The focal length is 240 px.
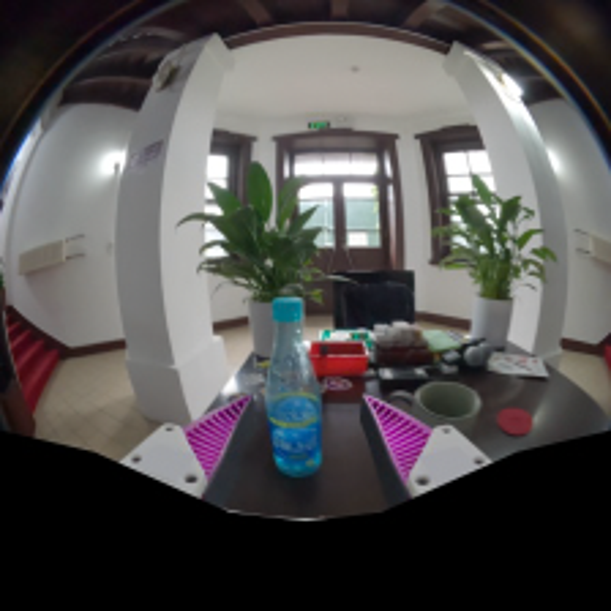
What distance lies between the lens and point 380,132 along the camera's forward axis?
2.842 meters

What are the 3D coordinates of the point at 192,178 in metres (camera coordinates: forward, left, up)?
(1.151, 0.682, 0.746)

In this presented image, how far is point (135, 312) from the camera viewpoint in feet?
3.756

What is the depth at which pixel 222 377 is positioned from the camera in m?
1.597

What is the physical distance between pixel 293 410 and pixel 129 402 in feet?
6.782

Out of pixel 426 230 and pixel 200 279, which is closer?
pixel 200 279

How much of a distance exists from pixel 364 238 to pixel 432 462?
3.903 meters

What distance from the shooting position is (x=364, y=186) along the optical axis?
3.491m

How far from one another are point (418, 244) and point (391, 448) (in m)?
3.690

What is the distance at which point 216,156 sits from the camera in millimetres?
3181

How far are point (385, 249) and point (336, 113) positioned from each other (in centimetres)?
241.5

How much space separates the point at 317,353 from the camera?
0.561 metres

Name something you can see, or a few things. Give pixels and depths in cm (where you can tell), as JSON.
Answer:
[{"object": "green cup", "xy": [448, 405], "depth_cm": 28.6}, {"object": "white pillar", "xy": [165, 233], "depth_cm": 103.4}, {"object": "dark table", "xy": [533, 415]}, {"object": "clear bottle", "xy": [293, 388]}, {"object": "small red dish", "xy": [511, 421]}, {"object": "dark screen", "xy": [372, 295], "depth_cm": 110.4}]

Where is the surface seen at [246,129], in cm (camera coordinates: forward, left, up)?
(305.1, 99.5, 288.7)

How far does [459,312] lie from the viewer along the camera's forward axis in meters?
3.015

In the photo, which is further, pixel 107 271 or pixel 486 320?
pixel 107 271

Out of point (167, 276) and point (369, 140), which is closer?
point (167, 276)

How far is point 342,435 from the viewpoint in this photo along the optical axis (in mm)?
342
